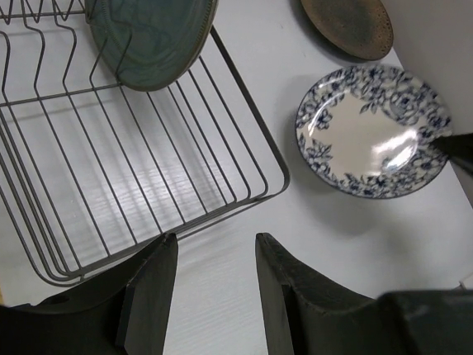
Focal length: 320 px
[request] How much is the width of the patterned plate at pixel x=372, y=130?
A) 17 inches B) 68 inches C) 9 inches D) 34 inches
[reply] C) 9 inches
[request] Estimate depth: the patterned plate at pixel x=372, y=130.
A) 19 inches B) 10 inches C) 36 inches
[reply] A) 19 inches
